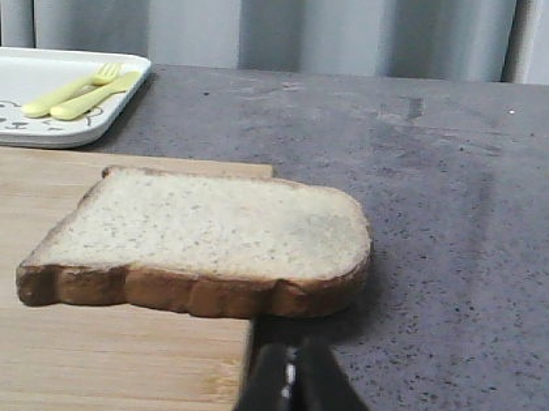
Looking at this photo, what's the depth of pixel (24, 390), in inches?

8.3

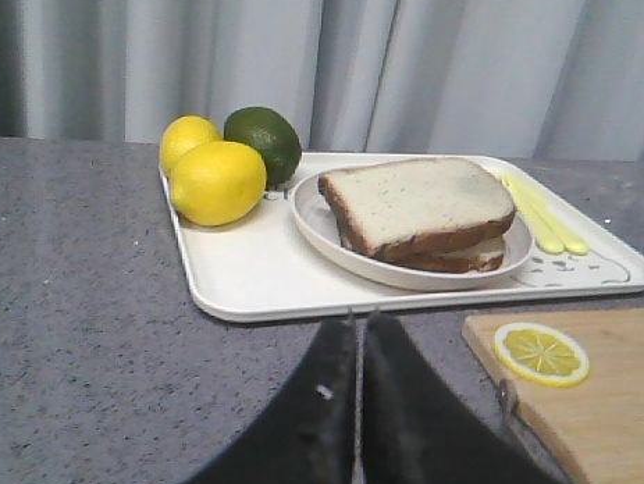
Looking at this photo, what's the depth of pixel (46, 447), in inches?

12.9

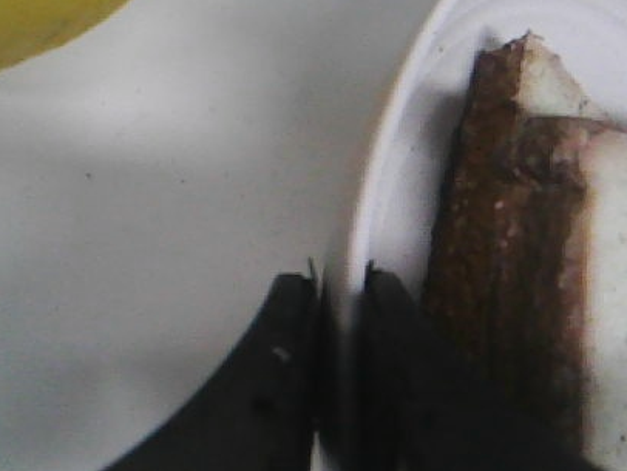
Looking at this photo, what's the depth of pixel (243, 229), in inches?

7.9

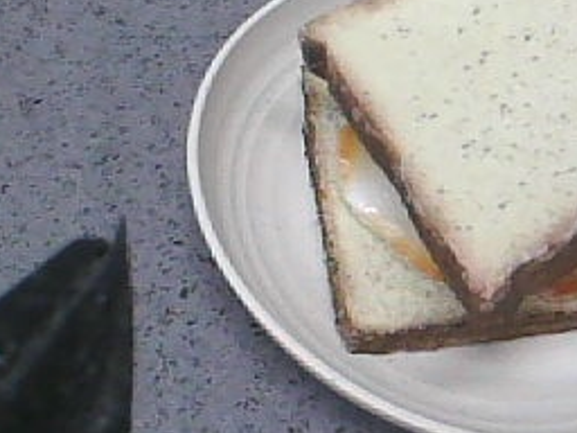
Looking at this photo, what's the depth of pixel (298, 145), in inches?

14.4

